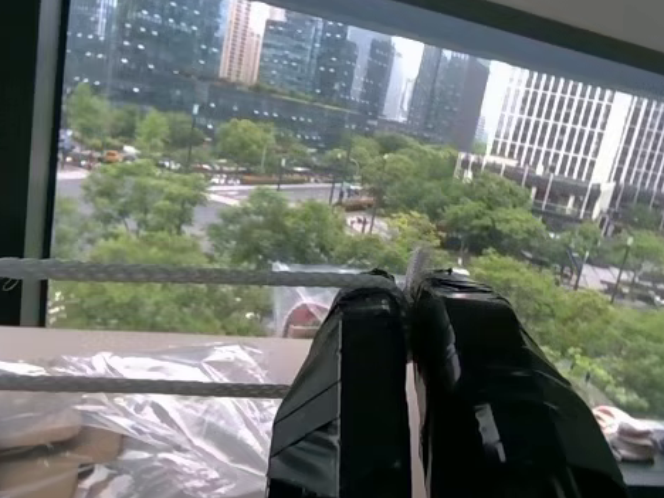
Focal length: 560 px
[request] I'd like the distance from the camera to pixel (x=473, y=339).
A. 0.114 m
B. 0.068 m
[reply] B
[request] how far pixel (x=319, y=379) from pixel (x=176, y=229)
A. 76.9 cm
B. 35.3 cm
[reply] A
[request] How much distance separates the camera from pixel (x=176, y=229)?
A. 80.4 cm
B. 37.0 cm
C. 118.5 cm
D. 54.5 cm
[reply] A
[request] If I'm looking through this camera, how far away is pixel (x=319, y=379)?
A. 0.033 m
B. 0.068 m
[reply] B
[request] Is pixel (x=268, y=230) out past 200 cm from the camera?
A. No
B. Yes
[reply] A
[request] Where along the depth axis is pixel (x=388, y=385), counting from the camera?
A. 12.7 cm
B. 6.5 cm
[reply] B
